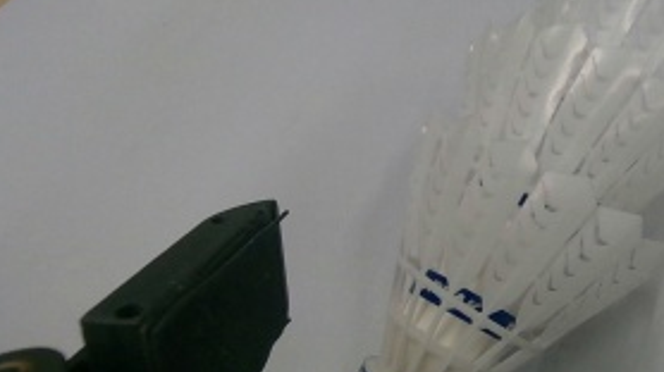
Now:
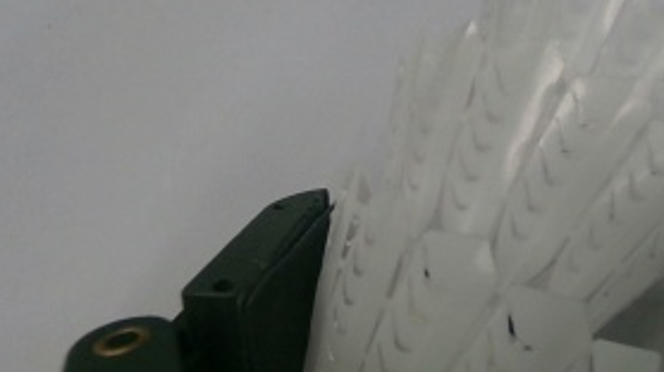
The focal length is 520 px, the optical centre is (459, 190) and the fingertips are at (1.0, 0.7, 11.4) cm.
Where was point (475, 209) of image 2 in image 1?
[527, 135]
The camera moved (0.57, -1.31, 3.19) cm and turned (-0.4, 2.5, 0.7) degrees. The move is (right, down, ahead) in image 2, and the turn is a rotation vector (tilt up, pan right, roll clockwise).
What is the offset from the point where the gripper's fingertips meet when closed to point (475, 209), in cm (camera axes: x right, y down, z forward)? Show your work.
Same point in image 1: (527, 135)
Lens distortion: small
Without the rotation = (527, 135) rotated by (0.4, -2.5, -0.7) degrees = (503, 131)
Shift in y = 131 − 209 = -78 px
Pixels from centre = 131 − 190 = -59 px
Depth = (focal length × move down − pixels from centre × move ahead) / shift = (520 × (-1.31) − (-59) × 3.19) / (-78) = (-681.2 − (-188.21)) / (-78) = -492.99 / (-78) = 6.3 cm
Right of the camera = (x − centre x) × depth / focal length = (475 − 459) × 6.3 / 520 = 0.2 cm
Down from the camera = (y − centre y) × depth / focal length = (209 − 190) × 6.3 / 520 = 0.2 cm
From the fingertips = (right, down, depth) − fingertips = (0.2, 0.2, 6.3) − (1.0, 0.7, 11.4) = (-0.8, -0.5, -5.1) cm
If I closed now, would that point be between the fingertips? no
